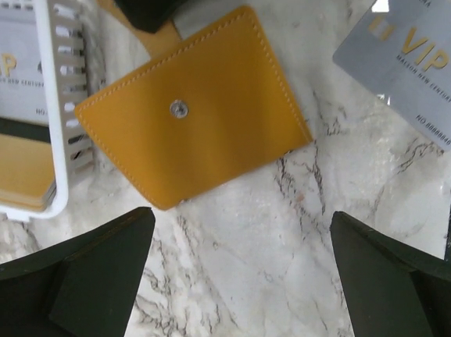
| the silvery VIP card near (414,49) camera range | 0.159 m |
| the card holder near (207,113) - width | 0.105 m |
| the white basket near (56,8) distance from viewpoint | 0.151 m |
